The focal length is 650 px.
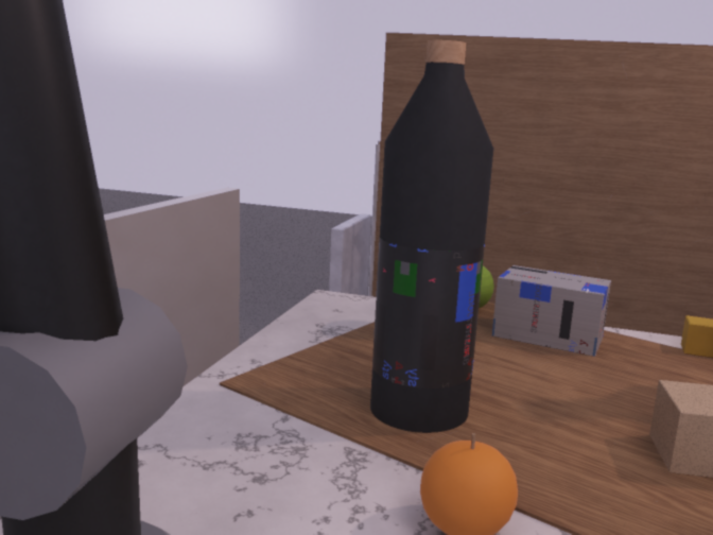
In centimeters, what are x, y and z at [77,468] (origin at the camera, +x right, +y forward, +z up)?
(-10.7, 25.8, -7.7)

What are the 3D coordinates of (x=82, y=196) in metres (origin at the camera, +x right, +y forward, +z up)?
(-0.112, 0.275, 0.029)

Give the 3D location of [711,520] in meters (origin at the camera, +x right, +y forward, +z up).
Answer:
(0.242, 0.430, -0.173)

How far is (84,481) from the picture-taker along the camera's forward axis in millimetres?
266

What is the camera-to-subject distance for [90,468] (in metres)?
0.265

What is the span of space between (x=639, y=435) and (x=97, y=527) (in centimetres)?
43.5

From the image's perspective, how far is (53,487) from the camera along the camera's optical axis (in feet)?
0.863

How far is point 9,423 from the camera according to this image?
0.260m

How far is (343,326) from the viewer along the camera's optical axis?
0.792 m

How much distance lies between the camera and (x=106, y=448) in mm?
273

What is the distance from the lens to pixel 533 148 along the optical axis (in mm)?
1143

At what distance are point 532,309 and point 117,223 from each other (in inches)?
18.25

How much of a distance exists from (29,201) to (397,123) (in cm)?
30.9

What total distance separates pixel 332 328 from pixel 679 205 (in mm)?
686

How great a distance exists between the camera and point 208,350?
3.020ft

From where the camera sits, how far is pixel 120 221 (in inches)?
27.69

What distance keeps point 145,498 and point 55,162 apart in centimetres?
26.8
